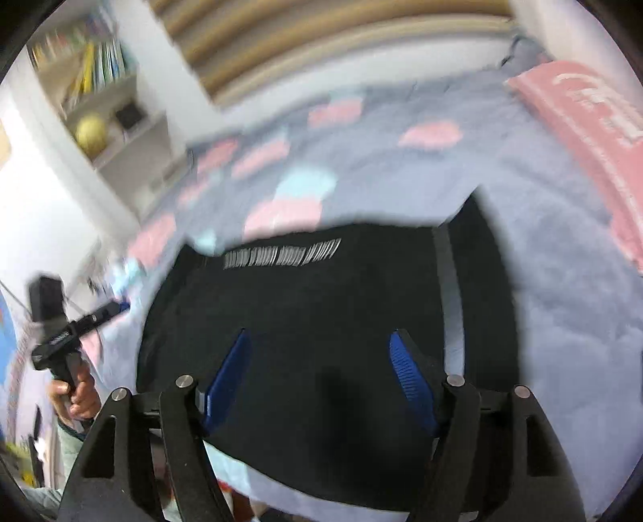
what's the real distance the surface at x=232, y=313 to the surface at x=211, y=144
Around 136.3 centimetres.
In terms of distance from the camera, does the surface at x=258, y=110 exceed the surface at x=408, y=263? Write 1 for yes and 0 for no.
1
Is the camera closer to the surface at x=232, y=313 than to the surface at x=144, y=221? Write 1 for yes and 0 for no.
1
For the surface at x=270, y=124 and the surface at x=211, y=144, whose distance to the camera is larger?
The surface at x=211, y=144.
